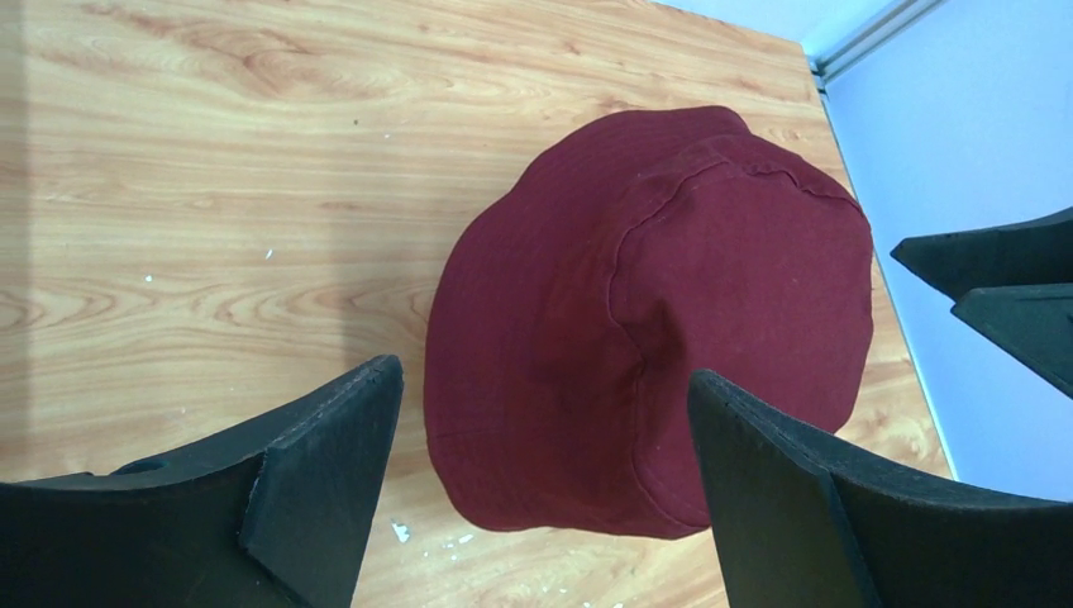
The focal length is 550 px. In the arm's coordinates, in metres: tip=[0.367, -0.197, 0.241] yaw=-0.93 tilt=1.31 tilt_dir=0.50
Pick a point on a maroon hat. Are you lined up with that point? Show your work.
Maroon hat: pixel (664, 259)
Spot straight below the gripper: (378, 465)
Error right in the picture ~ 0.050 m
Error up in the picture ~ 0.052 m
Picture right, in the arm's axes = (cos(yaw), sin(yaw)) = (cos(-0.93), sin(-0.93)) = (0.598, -0.802)
Picture up, in the arm's axes = (-sin(yaw), cos(yaw)) = (0.802, 0.598)
Move = error right * picture right + error up * picture up = 0.050 * (0.598, -0.802) + 0.052 * (0.802, 0.598) = (0.072, -0.009) m
Goal = tip + move = (0.367, -0.197) + (0.072, -0.009) = (0.439, -0.206) m
Distance to move = sqrt(0.072**2 + (-0.009)**2) = 0.073 m
Lined up (within 0.02 m)? 0.073 >= 0.02, so no
